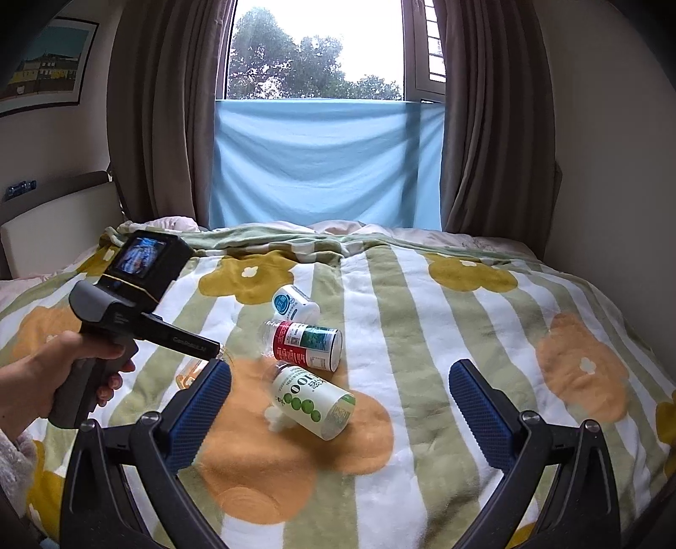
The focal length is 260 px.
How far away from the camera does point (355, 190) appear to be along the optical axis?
1089mm

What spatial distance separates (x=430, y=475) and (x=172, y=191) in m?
1.166

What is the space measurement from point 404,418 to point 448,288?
323 millimetres

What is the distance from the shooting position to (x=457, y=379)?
10.8 centimetres

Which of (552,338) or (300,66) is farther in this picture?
(300,66)

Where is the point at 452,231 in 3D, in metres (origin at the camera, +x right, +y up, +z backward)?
(0.480, 0.241, -1.004)

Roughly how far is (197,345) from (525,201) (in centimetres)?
127.4

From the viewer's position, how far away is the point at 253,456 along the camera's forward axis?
238 mm

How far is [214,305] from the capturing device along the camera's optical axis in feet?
1.650

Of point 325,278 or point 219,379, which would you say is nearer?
point 219,379

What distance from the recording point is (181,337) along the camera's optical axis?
20.2 cm

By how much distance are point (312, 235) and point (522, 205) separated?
94.2cm

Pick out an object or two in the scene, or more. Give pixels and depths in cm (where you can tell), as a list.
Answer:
- blanket (423, 321): 46.3 cm
- orange cup (192, 374)

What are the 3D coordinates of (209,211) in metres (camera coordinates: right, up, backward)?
(-0.595, 0.358, -1.057)

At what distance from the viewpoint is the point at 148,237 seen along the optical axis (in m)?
0.217

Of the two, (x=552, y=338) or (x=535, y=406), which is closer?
(x=535, y=406)

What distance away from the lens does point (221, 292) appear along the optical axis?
1.775 feet

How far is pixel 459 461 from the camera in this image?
0.226 m
